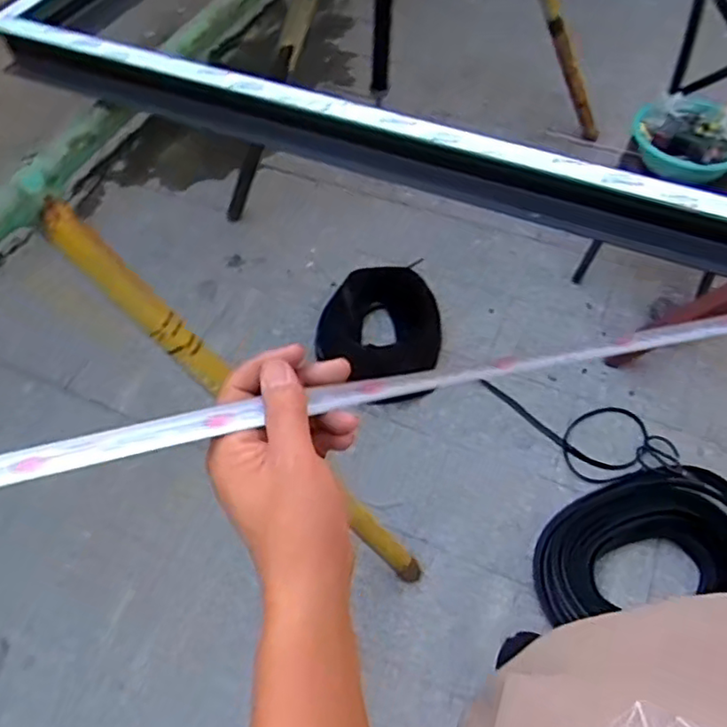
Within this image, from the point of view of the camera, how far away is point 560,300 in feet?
6.980

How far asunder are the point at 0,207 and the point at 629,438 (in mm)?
1622

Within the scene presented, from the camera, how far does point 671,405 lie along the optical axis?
1845mm

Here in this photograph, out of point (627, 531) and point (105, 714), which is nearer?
point (105, 714)

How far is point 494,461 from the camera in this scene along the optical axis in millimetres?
1779

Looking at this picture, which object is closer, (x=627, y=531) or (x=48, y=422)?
(x=627, y=531)

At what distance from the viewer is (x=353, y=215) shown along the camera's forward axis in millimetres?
2257

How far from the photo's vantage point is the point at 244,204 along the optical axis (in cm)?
238.5

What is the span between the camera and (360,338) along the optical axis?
2043 millimetres

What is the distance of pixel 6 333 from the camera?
2.086 metres

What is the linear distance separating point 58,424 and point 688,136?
2.057 m

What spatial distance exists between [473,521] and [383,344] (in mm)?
586

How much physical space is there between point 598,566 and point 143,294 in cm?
128.6

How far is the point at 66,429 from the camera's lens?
1967 mm

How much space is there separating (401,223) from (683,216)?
1680 mm

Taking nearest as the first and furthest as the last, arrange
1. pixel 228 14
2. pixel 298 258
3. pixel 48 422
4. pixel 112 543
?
pixel 228 14, pixel 112 543, pixel 48 422, pixel 298 258

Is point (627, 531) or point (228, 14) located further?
point (627, 531)

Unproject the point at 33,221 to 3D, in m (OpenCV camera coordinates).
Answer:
(-0.464, -0.201, 0.890)

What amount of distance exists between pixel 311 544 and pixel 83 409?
1.819m

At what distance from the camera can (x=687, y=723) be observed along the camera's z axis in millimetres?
262

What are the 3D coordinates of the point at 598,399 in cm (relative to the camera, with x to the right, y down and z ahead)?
(71.2, 10.8, 186.7)

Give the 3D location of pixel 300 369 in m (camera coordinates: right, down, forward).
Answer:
(-0.040, 0.004, 0.399)

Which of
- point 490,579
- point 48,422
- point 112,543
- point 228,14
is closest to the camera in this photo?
point 228,14
